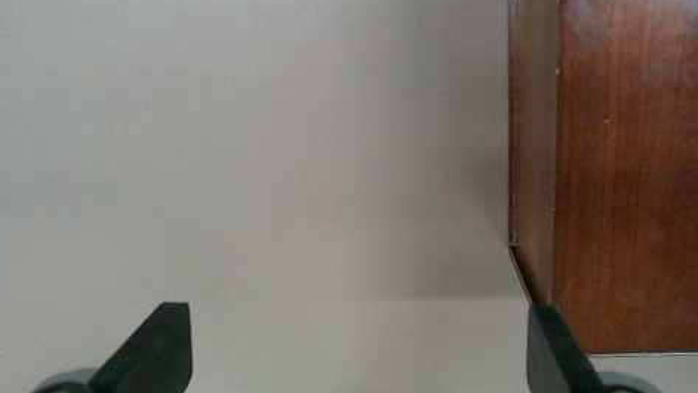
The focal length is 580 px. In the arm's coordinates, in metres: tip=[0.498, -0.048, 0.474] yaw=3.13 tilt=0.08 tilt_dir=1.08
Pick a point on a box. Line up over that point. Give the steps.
Box: at (688, 36)
Spot straight below the gripper: (400, 106)
Error right in the image ≈ 0.212 m
Error up in the image ≈ 0.076 m
Image right, in the arm's axes = (cos(yaw), sin(yaw)) = (cos(3.13), sin(3.13)) = (-1.000, 0.012)
Image up, in the arm's axes = (-sin(yaw), cos(yaw)) = (-0.012, -1.000)
Move = error right * image right + error up * image up = 0.212 * (-1.000, 0.012) + 0.076 * (-0.012, -1.000) = (-0.213, -0.073) m
Goal = tip + move = (0.498, -0.048) + (-0.213, -0.073) = (0.285, -0.121) m
Length of the move = sqrt((-0.213)^2 + (-0.073)^2) = 0.225 m
Lined up before the move (within 0.02 m)? 0.225 >= 0.02, so no
